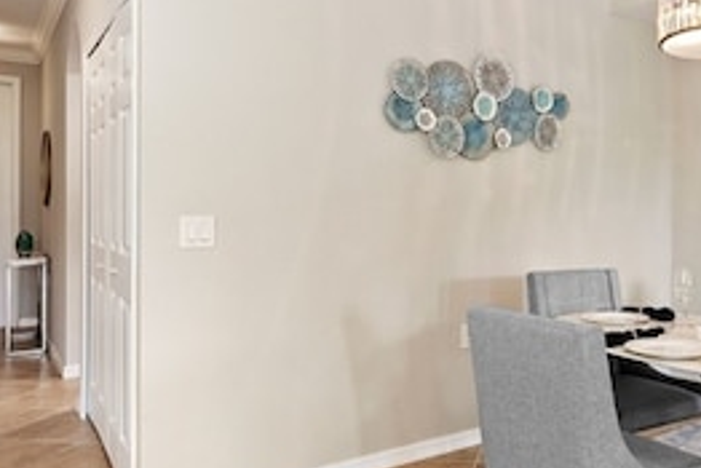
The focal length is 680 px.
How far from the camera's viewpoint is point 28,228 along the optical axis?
25.2 feet

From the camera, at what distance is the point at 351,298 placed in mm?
3184

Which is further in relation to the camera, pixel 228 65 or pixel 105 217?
pixel 105 217

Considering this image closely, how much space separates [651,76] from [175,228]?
9.60 feet

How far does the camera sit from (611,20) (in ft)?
12.6

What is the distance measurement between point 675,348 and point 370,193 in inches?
65.2

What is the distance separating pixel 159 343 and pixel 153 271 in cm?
27

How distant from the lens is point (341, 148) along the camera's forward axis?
3.12 meters

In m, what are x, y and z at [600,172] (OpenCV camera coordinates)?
(1.50, -0.37, 3.81)

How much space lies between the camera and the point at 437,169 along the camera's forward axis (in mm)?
3346

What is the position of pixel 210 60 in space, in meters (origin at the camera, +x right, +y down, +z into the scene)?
(-0.50, -0.69, 2.87)

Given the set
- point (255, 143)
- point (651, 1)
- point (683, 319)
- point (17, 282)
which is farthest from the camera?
point (17, 282)

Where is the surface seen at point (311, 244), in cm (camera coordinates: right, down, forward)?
(-12, 4, 309)

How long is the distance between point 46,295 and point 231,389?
12.8 ft

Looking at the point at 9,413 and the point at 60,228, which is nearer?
the point at 9,413

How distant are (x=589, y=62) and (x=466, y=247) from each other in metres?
1.39

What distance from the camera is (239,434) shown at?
299 centimetres

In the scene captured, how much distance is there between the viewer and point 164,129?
2.82m

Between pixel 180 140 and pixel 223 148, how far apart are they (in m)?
0.16

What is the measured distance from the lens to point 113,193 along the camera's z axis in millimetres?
3371

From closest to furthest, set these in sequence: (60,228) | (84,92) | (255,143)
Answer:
1. (255,143)
2. (84,92)
3. (60,228)

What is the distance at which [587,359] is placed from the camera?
5.06ft

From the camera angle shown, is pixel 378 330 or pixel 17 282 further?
pixel 17 282
